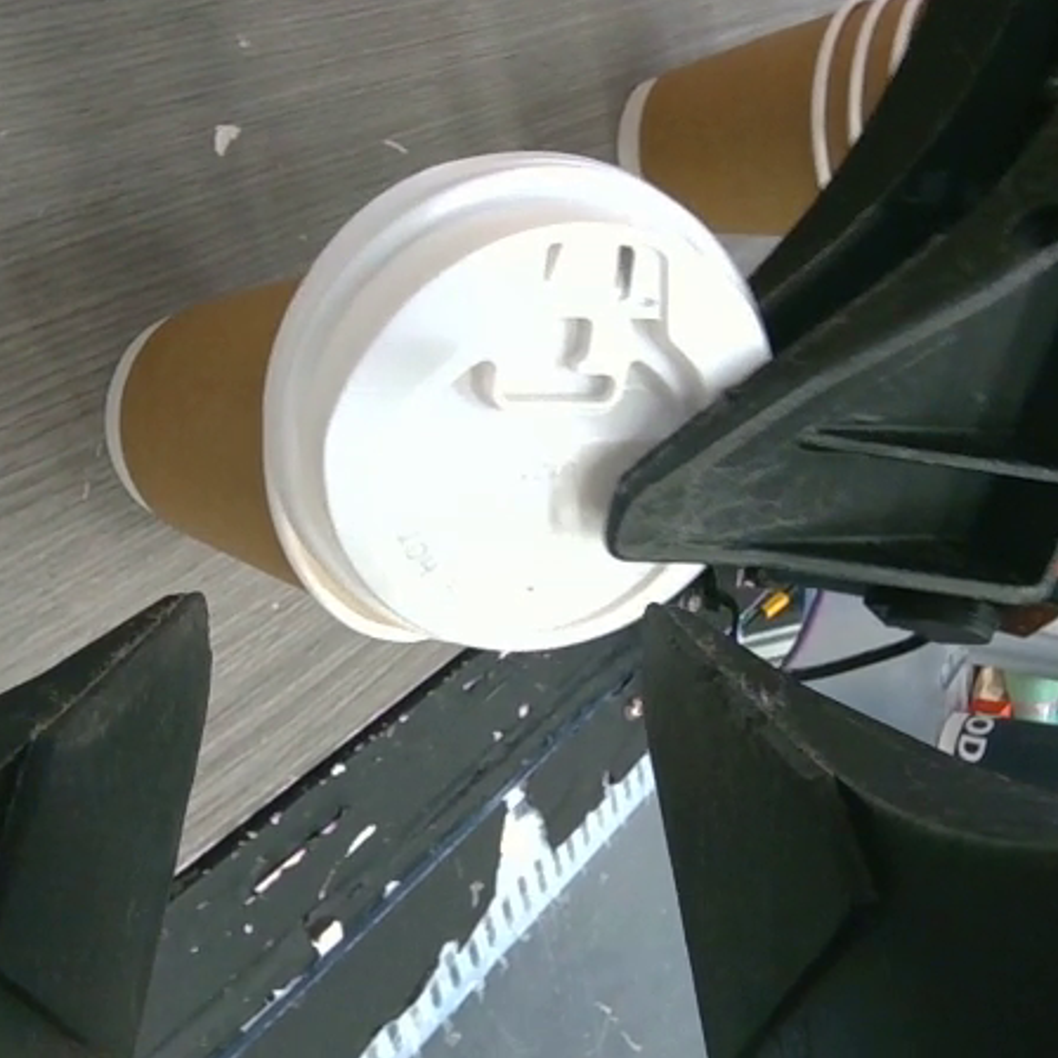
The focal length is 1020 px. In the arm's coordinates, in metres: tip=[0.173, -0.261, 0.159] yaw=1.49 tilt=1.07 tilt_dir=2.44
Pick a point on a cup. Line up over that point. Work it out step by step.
Cup: at (379, 421)
Spot straight below the gripper: (332, 605)
Offset right in the image ≈ 0.000 m
Offset up in the image ≈ 0.029 m
Image right, in the arm's axes = (cos(yaw), sin(yaw)) = (cos(1.49), sin(1.49)) = (0.081, 0.997)
Image up, in the arm's axes = (-sin(yaw), cos(yaw)) = (-0.997, 0.081)
Move = offset right · image right + offset up · image up = 0.000 · (0.081, 0.997) + 0.029 · (-0.997, 0.081) = (-0.029, 0.002) m
New position = tip + move = (0.173, -0.261) + (-0.029, 0.002) = (0.144, -0.259) m
Distance to move = √((-0.029)² + 0.002²) = 0.029 m
Lined up before moving (within 0.02 m)? 0.029 ≥ 0.02, so no
